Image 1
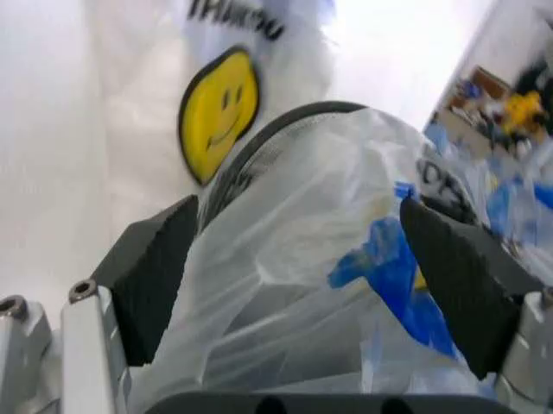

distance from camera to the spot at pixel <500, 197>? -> about 31.9 in
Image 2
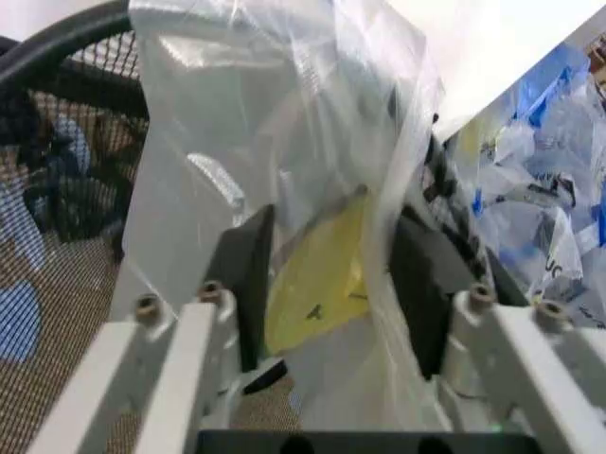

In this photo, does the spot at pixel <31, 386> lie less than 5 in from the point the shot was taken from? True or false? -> false
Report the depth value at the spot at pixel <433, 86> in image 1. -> about 22.6 in
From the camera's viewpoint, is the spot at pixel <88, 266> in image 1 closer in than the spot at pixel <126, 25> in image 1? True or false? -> false
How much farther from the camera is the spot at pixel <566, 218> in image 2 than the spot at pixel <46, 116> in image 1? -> 9.3 in
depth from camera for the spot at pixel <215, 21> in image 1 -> about 9.6 in
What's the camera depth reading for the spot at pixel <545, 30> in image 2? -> about 18.8 in
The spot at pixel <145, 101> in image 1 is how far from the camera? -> about 10.6 in
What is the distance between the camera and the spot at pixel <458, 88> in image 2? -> about 21.3 in
